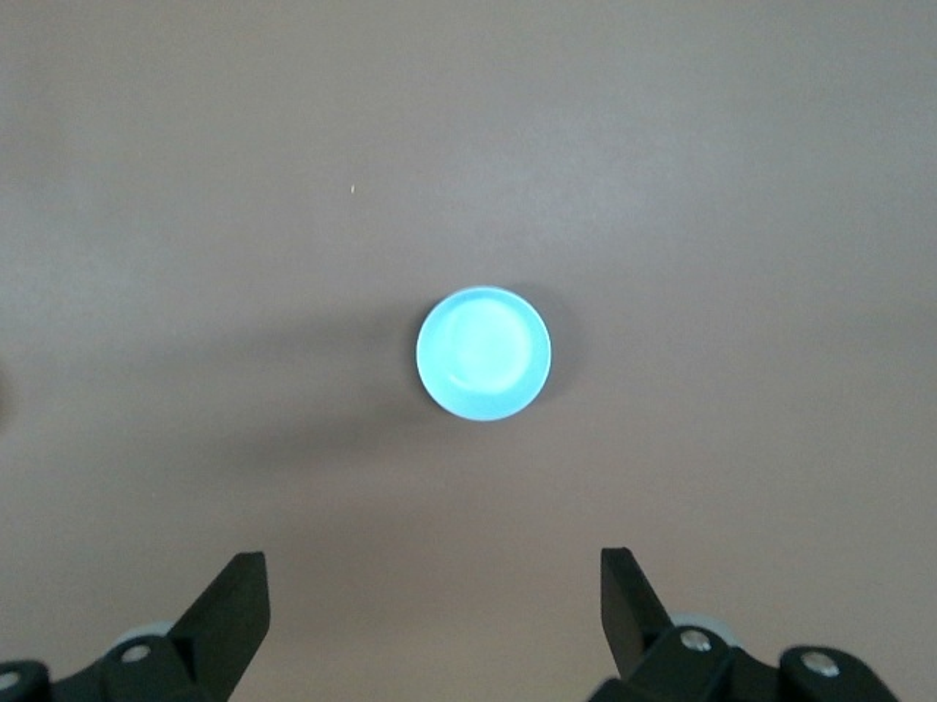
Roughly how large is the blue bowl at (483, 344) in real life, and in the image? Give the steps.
True size ≈ 12.6 cm
Edges: (483, 287), (483, 420)
Size in the image = 420 - 287 = 133 px
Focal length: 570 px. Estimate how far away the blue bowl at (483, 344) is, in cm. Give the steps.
Distance from the camera = focal length * true size / size in the image = 570 * 12.6 / 133 = 54.0 cm
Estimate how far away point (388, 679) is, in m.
0.614
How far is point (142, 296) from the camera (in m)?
0.542
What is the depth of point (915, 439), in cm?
56.2
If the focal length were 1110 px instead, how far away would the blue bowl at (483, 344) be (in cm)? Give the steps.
Distance from the camera = focal length * true size / size in the image = 1110 * 12.6 / 133 = 105.2 cm
